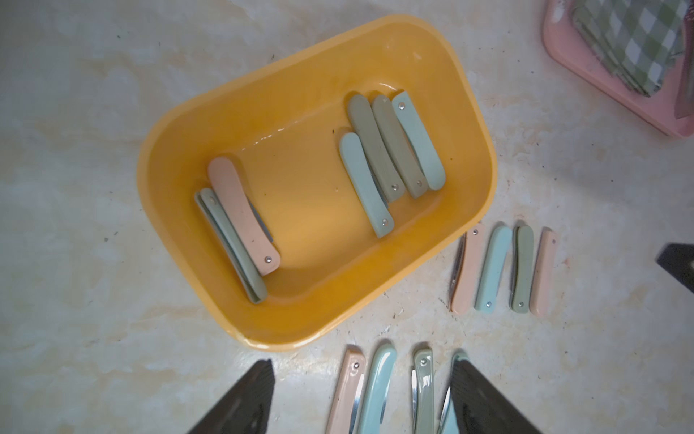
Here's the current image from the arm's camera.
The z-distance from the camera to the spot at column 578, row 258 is 38.0 cm.
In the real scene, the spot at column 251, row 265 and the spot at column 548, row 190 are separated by 42.3 cm, point to point.
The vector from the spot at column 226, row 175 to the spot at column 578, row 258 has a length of 50.4 cm.
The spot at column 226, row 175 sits 22.7 cm from the camera.
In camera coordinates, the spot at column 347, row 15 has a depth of 28.8 cm.
